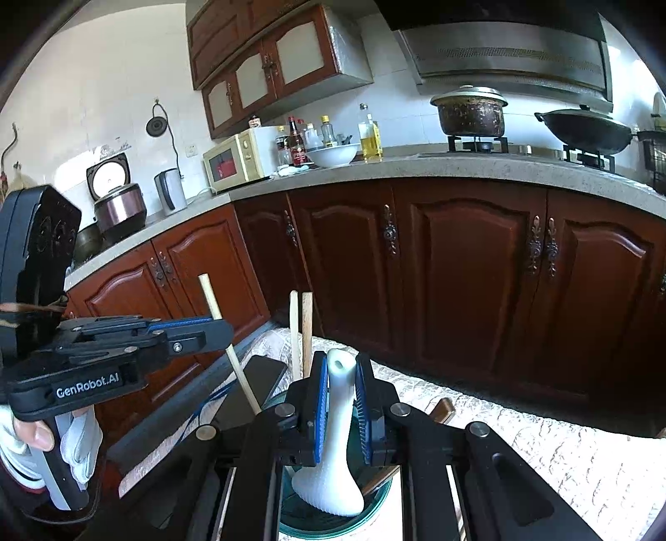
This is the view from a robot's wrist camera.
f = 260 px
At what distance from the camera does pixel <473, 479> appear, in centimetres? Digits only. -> 5.0
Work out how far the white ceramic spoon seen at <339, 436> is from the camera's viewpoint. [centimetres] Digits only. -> 12.2
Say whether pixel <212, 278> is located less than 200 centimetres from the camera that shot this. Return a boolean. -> true
